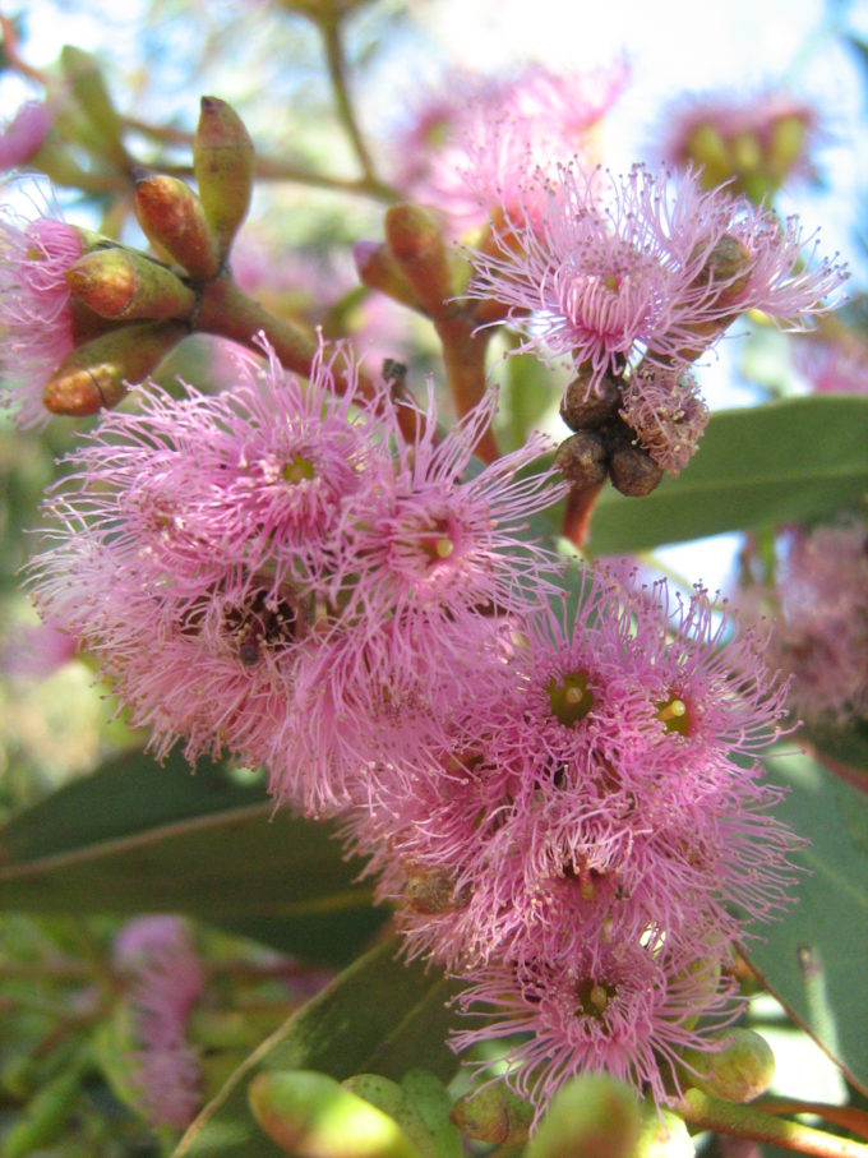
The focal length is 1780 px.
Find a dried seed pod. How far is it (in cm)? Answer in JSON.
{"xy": [631, 465], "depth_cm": 16.4}
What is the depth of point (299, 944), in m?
0.23
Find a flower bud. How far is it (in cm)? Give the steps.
Pixel: (222, 169)
Edges: (216, 97), (225, 255)
Size in the image = √((225 - 216)² + (255 - 97)²) = 158 px
Actual size ≈ 1.6 cm
Distance from the camera = focal length · actual size / size in the image = 1780 · 1.6 / 158 = 18.0 cm
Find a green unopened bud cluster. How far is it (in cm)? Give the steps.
Pixel: (142, 282)
Edges: (86, 413), (218, 101)
Size in the image = √((218 - 86)² + (413 - 101)²) = 339 px
Actual size ≈ 3.3 cm
Distance from the camera = focal length · actual size / size in the image = 1780 · 3.3 / 339 = 17.3 cm
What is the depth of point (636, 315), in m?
0.16
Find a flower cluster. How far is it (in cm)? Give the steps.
Pixel: (441, 699)
Edges: (114, 413), (737, 1010)
Size in the image = √((737 - 114)² + (1010 - 413)²) = 863 px
Actual size ≈ 7.7 cm
Distance from the camera = focal length · actual size / size in the image = 1780 · 7.7 / 863 = 15.9 cm
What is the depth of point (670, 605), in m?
0.17
